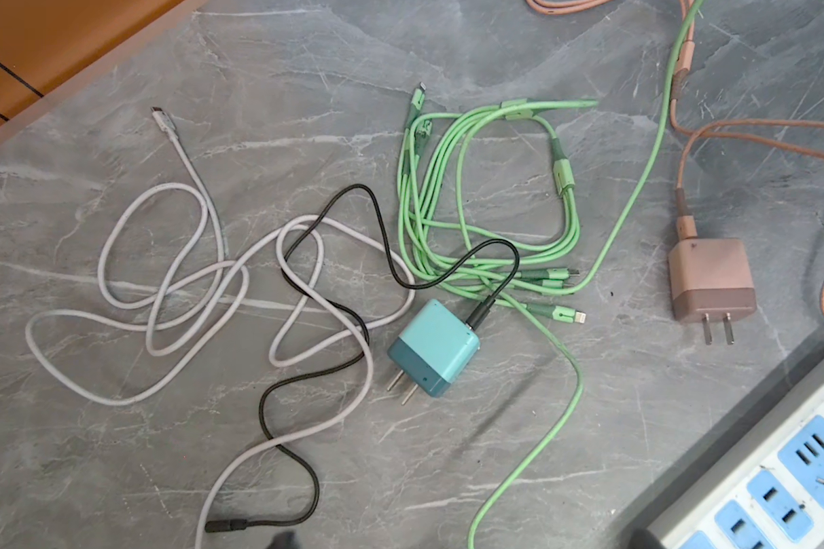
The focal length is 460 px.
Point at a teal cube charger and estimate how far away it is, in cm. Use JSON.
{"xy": [433, 349], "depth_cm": 27.8}
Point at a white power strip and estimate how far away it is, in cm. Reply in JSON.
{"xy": [746, 524], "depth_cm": 24.0}
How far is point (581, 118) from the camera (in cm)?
34.3
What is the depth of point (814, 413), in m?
0.252
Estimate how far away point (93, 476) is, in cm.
30.2
